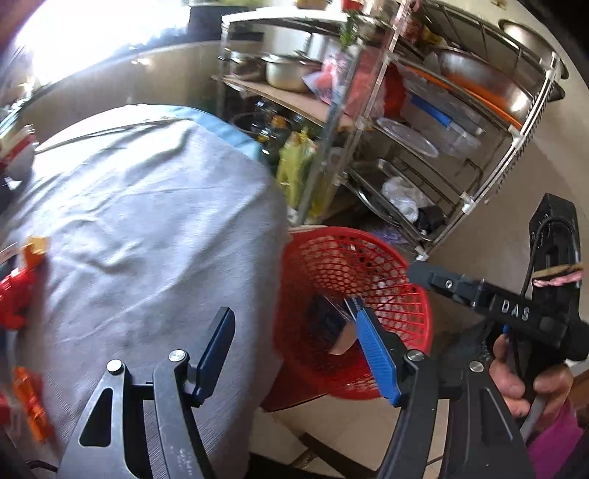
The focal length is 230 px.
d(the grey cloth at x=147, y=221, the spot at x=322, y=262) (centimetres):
26.7
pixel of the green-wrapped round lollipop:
no green-wrapped round lollipop in view
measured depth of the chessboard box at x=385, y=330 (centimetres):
not in this picture
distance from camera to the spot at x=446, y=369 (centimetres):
6.7
